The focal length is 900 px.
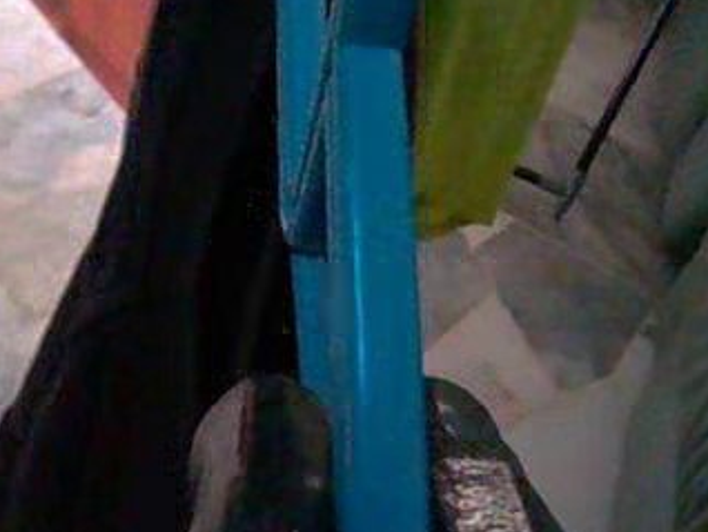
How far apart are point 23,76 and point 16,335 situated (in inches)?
15.52

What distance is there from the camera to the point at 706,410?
2.058 ft

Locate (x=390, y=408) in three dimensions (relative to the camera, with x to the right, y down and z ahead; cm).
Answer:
(0.3, 1.1, 6.6)

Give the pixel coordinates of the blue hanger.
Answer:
(355, 168)

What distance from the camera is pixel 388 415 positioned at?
66 millimetres

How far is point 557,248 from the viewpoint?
1157mm

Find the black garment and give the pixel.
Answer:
(141, 392)

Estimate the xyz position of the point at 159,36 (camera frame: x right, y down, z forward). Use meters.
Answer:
(-0.040, -0.046, 0.183)

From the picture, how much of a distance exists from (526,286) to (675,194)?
219mm

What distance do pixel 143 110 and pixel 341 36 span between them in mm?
113

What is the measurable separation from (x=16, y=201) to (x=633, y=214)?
79.2 centimetres

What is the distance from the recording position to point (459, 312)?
3.403 feet

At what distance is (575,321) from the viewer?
3.535 feet

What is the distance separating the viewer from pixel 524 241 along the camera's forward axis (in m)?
1.15

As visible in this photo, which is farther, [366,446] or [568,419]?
[568,419]

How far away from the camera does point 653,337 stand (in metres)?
1.10

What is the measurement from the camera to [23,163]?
1016 mm
